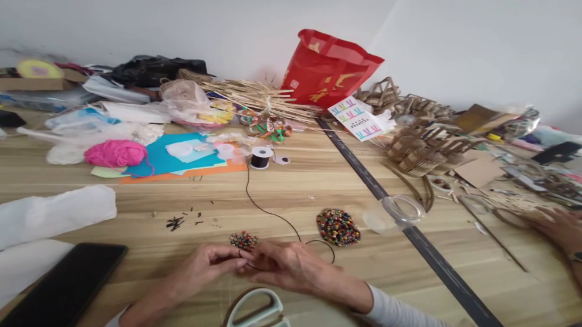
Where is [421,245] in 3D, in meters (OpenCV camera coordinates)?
(0.300, 0.249, 0.456)

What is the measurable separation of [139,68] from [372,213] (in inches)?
35.34

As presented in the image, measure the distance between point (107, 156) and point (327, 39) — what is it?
0.843 metres

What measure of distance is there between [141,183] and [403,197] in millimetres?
586

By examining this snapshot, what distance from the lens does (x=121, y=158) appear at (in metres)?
0.399

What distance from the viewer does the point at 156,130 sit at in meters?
0.541

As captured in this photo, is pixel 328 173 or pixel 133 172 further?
pixel 328 173

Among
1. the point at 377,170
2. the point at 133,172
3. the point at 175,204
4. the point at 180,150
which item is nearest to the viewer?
the point at 175,204

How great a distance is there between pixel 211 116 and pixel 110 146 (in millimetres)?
316

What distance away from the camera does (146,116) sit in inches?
22.29

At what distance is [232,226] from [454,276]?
47.1 cm

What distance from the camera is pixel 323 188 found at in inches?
20.85

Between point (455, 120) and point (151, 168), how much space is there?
1.818 meters

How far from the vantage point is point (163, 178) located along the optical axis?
1.410ft

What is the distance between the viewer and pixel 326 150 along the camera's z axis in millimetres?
709

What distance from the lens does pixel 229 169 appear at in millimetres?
502

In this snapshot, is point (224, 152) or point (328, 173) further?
point (328, 173)

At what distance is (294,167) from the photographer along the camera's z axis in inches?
22.83

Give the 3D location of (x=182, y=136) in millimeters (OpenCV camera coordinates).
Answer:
(-351, -115, 562)

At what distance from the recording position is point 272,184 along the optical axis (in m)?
0.495

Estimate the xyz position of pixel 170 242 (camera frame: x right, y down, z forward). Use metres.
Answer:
(-0.218, 0.189, 0.323)

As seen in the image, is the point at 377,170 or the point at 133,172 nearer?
the point at 133,172

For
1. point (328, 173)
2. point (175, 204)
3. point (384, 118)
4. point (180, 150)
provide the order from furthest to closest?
point (384, 118) > point (328, 173) > point (180, 150) > point (175, 204)
